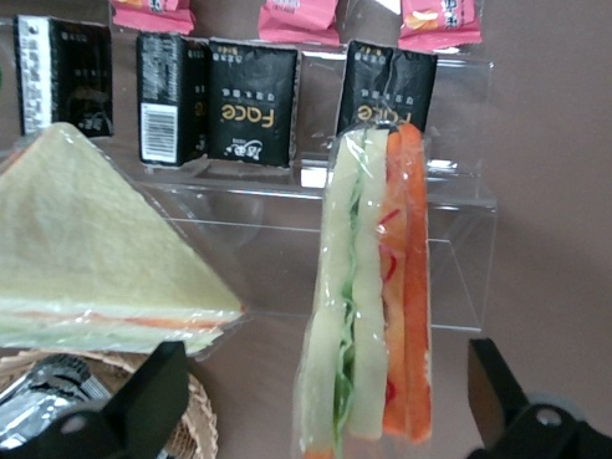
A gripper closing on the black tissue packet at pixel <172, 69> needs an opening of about 0.038m.
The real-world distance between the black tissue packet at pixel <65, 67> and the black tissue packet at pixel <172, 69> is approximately 0.065m.
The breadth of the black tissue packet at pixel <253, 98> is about 0.052m.
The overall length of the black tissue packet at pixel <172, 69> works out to 0.073m.
